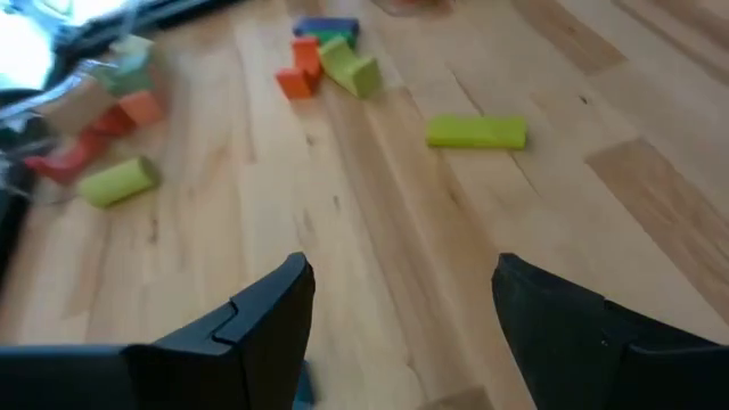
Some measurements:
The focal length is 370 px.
The yellow cylinder near column 130, row 177 lies ahead of the gripper tips, along the gripper axis, by 22.6 cm.
Relative to the jaws, the side-to-side position of the yellow cylinder near column 130, row 177 is 22.8 cm to the left.
To center on the small blue block near column 310, row 23, the arm must translate left.
